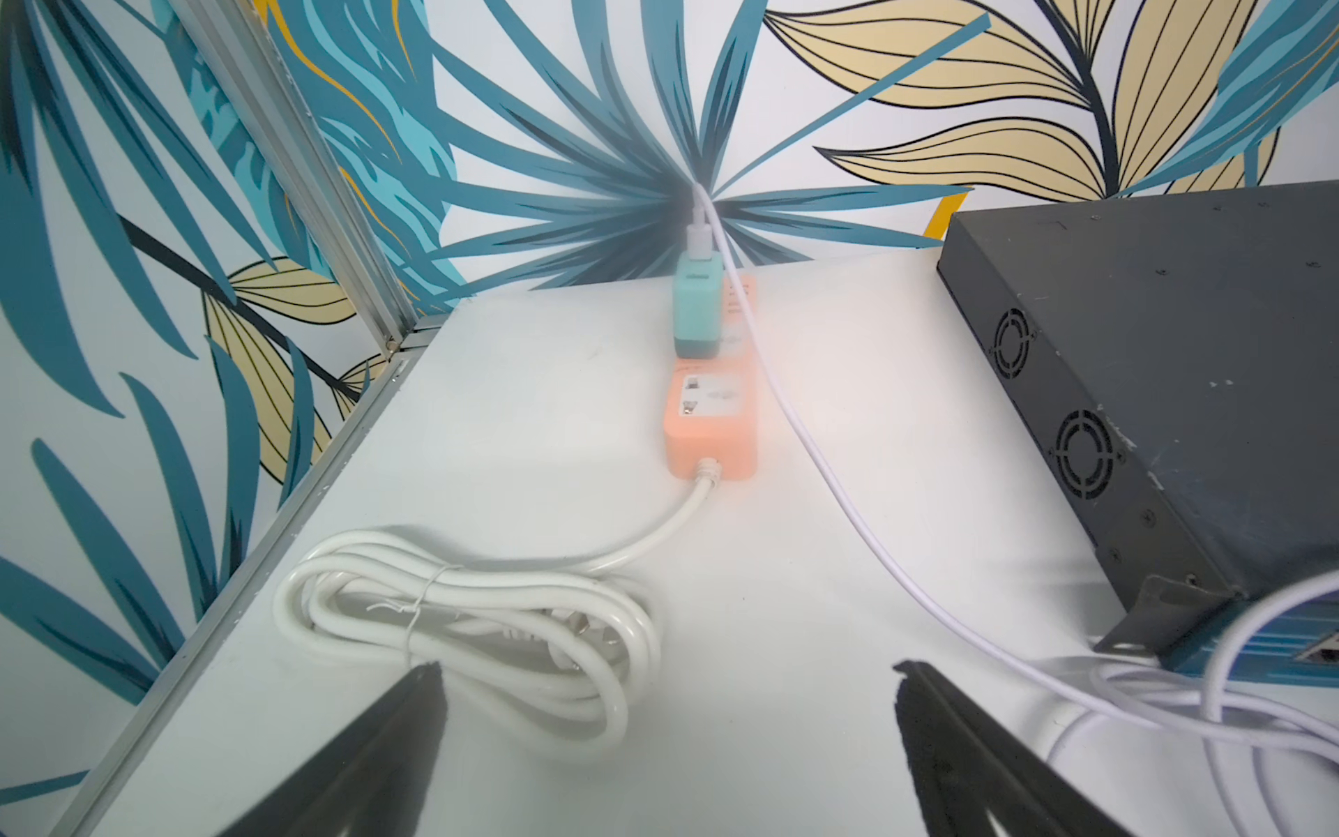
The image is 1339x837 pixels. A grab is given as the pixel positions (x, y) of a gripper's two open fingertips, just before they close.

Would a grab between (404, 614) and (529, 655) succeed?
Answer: No

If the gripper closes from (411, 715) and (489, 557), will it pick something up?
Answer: Yes

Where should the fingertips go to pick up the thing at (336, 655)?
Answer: [[407, 753], [531, 555]]

